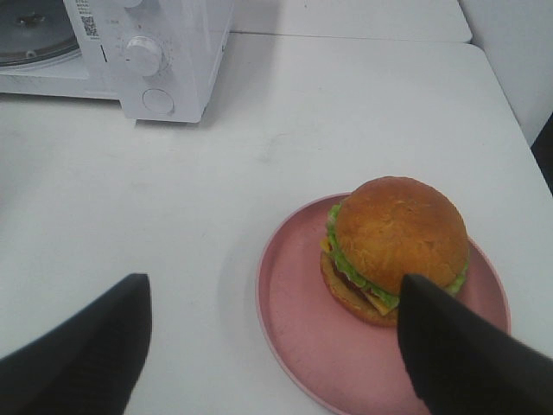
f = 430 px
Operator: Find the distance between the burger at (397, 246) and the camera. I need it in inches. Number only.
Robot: 11.3
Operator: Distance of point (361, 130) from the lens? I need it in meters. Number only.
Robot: 0.543
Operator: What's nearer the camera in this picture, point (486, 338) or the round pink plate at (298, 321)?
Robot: point (486, 338)
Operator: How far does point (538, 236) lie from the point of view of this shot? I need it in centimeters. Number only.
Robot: 43.5
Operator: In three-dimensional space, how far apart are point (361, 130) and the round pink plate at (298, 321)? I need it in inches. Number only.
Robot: 10.8
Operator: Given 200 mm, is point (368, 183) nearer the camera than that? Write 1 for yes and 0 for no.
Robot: 0
